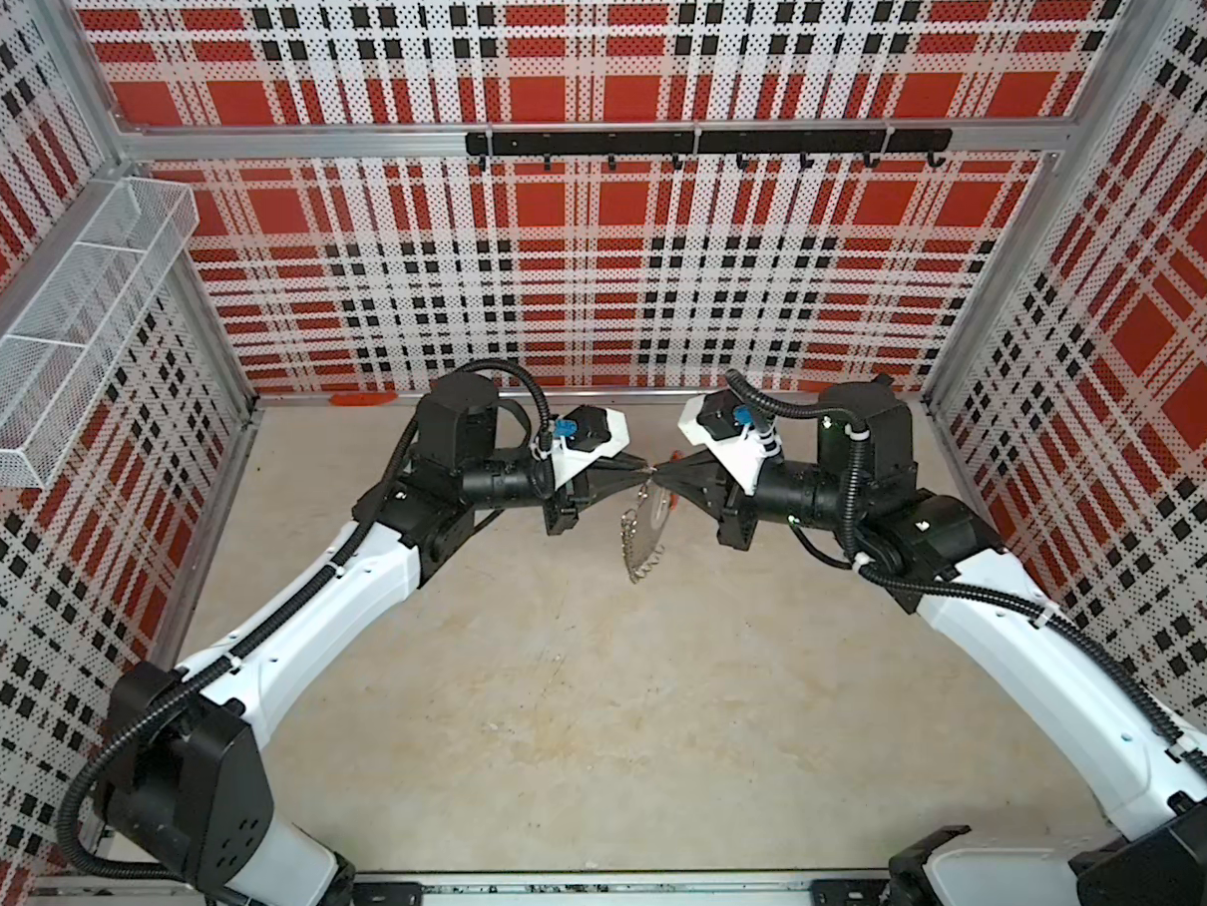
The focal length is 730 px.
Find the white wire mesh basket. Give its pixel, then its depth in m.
(25, 408), 0.710 m
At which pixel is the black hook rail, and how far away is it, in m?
(677, 145), 0.913 m
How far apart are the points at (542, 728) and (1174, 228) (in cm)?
90.6
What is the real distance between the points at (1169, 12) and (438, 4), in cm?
80.2
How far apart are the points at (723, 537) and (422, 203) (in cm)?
66.0
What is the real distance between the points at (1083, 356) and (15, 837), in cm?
135.1
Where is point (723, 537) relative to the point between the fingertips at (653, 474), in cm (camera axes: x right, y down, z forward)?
5.6, 5.6, -5.1
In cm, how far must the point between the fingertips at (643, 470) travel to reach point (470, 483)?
17.5
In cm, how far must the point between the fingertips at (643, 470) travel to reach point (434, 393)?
22.6
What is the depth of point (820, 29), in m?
0.84
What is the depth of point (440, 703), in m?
0.91
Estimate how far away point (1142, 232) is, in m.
0.84
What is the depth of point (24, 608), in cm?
77.6
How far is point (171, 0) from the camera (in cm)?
81.8
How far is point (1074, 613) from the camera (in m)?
0.96
